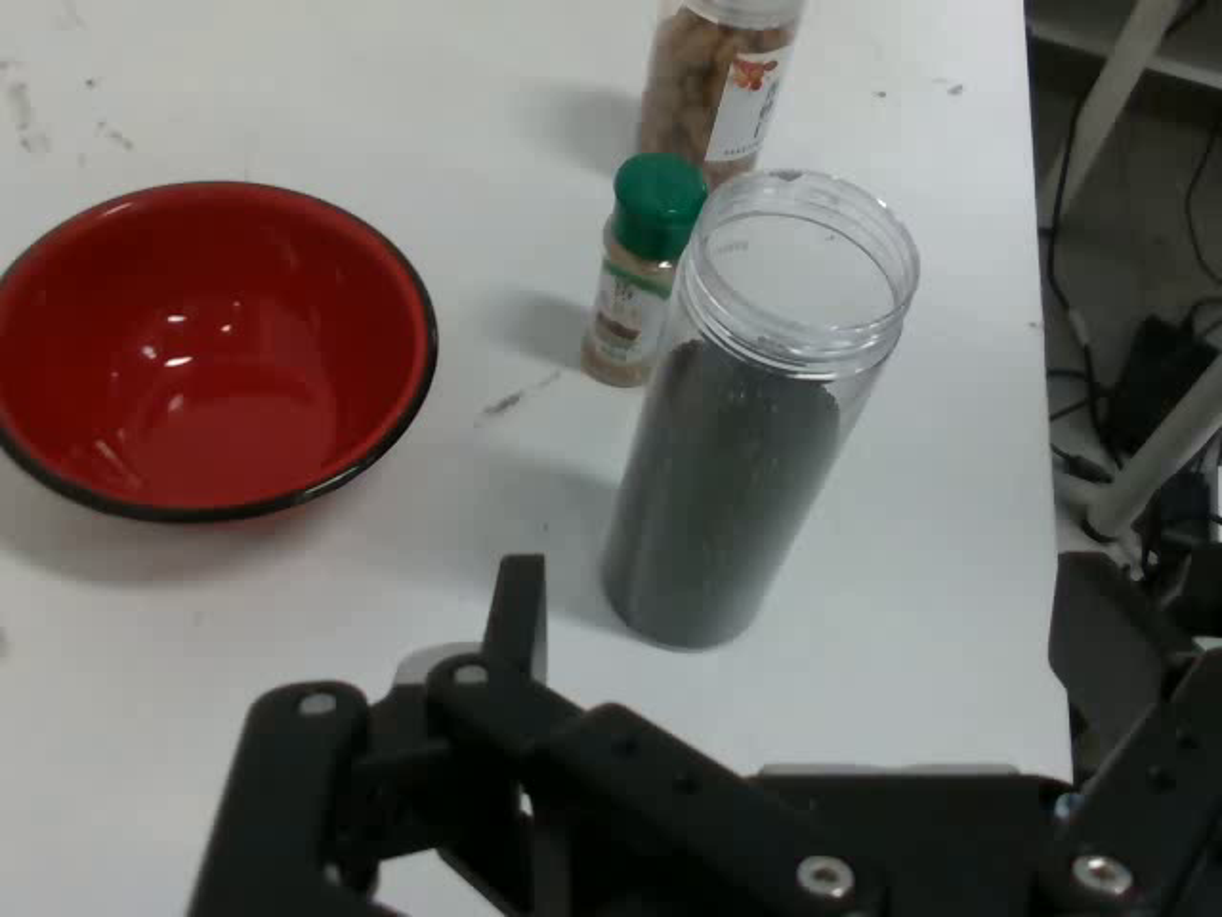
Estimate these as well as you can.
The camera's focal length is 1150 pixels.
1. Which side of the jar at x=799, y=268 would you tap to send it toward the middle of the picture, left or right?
right
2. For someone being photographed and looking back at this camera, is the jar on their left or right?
left
